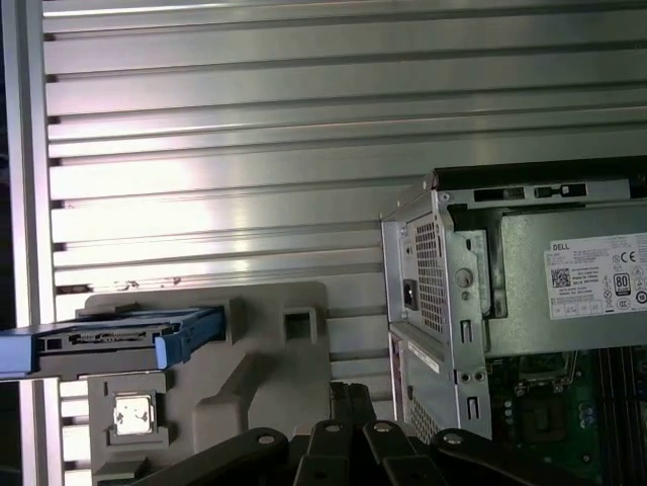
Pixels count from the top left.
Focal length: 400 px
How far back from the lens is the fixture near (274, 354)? 14.2in
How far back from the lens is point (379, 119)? 14.9in
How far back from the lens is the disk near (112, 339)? 8.4in
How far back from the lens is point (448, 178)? 8.1in
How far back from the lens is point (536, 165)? 8.2in
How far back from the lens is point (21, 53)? 14.7in
